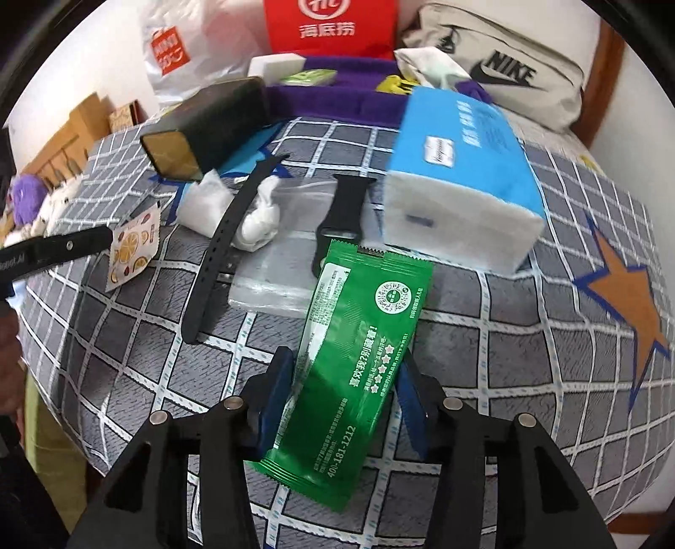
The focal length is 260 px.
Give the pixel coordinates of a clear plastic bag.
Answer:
(274, 275)

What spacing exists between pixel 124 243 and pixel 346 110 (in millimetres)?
249

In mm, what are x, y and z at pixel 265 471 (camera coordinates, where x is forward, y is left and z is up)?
(91, 35, -83)

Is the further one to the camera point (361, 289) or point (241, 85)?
point (241, 85)

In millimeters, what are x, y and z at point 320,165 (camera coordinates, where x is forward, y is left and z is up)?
(197, 18, 100)

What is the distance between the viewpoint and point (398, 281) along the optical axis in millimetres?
119

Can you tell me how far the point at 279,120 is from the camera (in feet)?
0.797

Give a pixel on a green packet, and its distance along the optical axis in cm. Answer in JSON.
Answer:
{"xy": [363, 359], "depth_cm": 10.9}

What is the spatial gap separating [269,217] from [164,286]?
0.285 feet

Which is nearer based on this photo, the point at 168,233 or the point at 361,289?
the point at 361,289

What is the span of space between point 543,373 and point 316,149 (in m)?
0.238

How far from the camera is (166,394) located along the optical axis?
11.4cm

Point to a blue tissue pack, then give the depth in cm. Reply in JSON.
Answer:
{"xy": [460, 178], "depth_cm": 10.5}

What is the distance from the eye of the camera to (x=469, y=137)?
12.0 centimetres

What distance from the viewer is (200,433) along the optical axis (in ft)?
0.198

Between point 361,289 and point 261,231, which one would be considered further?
point 261,231

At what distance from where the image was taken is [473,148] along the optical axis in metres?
0.115

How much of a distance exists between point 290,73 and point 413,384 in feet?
1.283

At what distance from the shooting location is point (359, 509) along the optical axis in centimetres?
8.2

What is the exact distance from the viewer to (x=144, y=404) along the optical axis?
0.356ft
